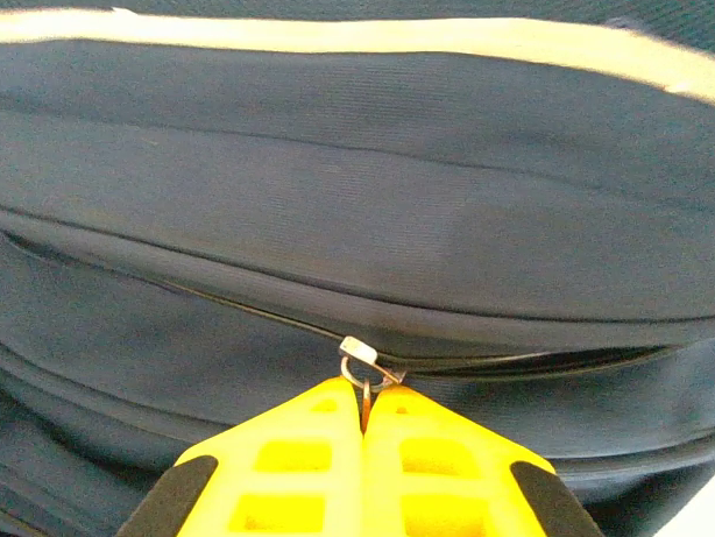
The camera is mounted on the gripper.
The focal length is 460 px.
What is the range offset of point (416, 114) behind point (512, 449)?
2.6 centimeters

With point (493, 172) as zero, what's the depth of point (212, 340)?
3.0 centimeters

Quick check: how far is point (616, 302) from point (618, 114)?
3.7 centimeters

